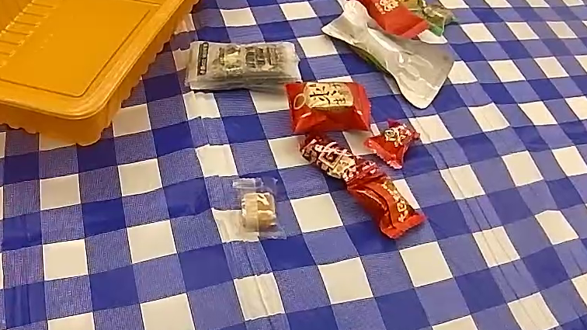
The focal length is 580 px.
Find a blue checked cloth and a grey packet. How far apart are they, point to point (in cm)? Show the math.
Blue checked cloth: at (373, 307), depth ≈ 34.0 cm
Grey packet: at (242, 65), depth ≈ 42.8 cm
Gap in the image plane ≈ 18.7 cm
Depth gap = 42.8 - 34.0 = 8.8 cm
Straight-line distance = √(gap in the image plane² + depth gap²) = √(18.7² + 8.8²) = 20.7 cm
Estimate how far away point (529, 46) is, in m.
0.52
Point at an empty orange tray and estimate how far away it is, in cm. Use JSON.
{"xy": [61, 12], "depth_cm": 48.9}
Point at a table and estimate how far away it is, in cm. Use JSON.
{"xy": [133, 287], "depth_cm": 33.5}
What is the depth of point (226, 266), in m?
0.34
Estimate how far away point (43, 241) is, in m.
0.35
